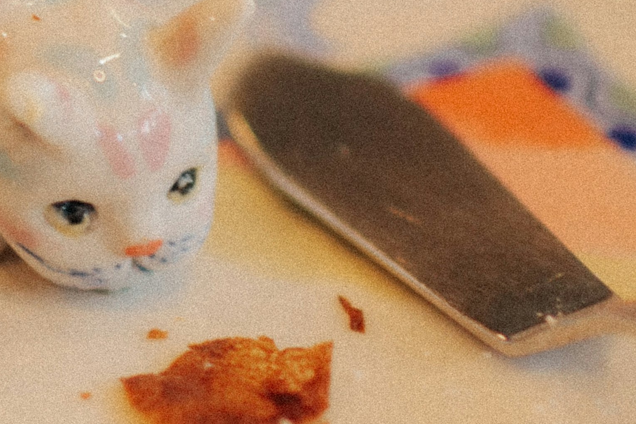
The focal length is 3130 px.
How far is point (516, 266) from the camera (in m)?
0.29
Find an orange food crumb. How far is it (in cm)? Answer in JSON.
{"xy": [236, 393], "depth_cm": 27.5}
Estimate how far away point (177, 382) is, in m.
0.28
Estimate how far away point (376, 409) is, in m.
0.27
